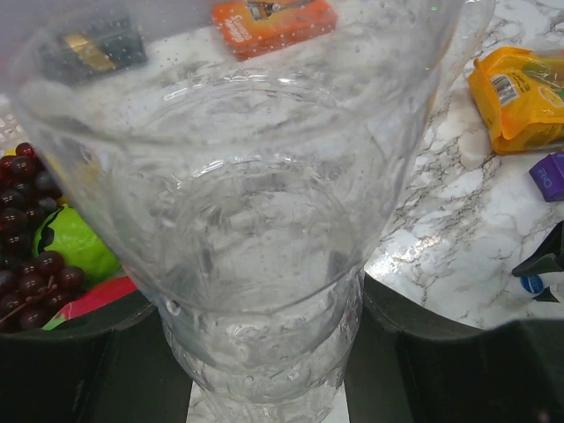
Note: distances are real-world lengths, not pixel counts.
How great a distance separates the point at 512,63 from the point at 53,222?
1.848 feet

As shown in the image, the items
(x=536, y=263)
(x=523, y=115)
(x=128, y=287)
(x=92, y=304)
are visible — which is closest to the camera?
(x=92, y=304)

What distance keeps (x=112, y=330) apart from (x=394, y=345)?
5.4 cm

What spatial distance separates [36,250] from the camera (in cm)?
30.6

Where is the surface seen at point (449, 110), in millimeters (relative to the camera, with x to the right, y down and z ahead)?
(239, -152, 495)

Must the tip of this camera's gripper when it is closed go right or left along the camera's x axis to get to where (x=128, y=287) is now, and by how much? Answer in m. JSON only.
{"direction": "left", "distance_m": 0.129}

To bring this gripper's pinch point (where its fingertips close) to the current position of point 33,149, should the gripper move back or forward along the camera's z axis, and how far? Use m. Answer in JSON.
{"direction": "forward", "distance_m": 0.152}

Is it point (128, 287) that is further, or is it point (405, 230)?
point (405, 230)

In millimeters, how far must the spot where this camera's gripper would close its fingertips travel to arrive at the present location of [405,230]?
306

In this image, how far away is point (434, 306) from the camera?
0.378 m

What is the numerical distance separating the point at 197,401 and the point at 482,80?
20.57 inches

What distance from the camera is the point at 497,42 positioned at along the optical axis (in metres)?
0.558

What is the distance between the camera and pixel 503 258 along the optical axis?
40.3 cm

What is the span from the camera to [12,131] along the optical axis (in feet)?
1.197

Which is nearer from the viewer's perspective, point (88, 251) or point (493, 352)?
point (493, 352)

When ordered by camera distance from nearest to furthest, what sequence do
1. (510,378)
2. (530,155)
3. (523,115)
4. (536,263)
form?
(510,378), (536,263), (523,115), (530,155)

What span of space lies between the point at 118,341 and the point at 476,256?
1.397 ft

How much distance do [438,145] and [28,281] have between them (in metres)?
0.483

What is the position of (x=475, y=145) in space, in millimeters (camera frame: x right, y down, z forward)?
(262, -96, 470)

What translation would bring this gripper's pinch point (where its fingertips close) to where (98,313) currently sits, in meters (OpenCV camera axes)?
(-0.038, 0.005, -0.067)

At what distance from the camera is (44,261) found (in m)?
0.287

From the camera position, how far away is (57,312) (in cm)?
28.4

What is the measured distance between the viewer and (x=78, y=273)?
11.75 inches

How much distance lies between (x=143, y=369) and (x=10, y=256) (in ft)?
0.957

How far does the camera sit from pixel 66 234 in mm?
307

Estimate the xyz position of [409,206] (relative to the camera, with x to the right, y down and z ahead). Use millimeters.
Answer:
(155, -11, 428)

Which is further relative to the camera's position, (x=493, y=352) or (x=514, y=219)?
(x=514, y=219)
